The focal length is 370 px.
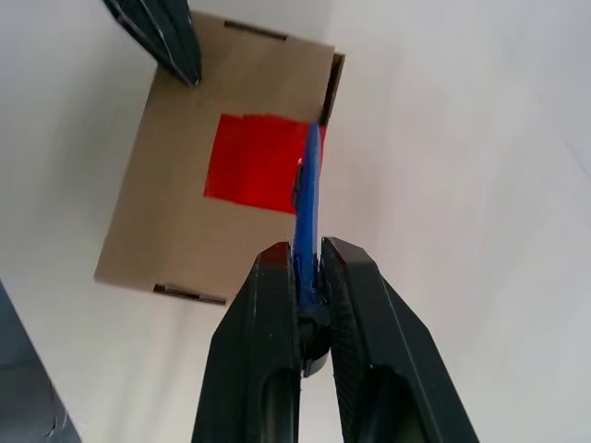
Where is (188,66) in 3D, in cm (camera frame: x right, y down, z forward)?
(-4.9, -7.6, 17.9)

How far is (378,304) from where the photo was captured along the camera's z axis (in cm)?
6.5

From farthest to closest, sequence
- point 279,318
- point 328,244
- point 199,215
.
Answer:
1. point 199,215
2. point 328,244
3. point 279,318

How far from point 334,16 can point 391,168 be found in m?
0.122

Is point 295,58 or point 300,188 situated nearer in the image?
point 300,188

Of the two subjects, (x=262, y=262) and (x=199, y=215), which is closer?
(x=262, y=262)

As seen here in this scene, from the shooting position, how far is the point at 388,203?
0.826ft

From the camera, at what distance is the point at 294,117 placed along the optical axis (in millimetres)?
193

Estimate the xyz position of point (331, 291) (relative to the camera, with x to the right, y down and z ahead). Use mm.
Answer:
(9, 15, 77)

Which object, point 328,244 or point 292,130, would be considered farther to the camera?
point 292,130

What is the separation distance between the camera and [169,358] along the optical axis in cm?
22.8

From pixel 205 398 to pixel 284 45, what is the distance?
18.8cm

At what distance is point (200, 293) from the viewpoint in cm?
17.2

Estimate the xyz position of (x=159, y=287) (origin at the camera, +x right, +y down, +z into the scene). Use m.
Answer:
(-0.060, 0.032, 0.169)

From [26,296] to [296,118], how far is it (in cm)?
19.7

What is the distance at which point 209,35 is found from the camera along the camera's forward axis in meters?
0.191

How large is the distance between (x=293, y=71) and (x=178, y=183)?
86 mm

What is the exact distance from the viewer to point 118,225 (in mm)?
171

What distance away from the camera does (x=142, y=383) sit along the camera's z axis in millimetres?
225

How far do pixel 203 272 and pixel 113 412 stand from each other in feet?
0.409

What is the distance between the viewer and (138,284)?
0.168 metres

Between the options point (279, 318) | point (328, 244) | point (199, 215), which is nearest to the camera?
point (279, 318)
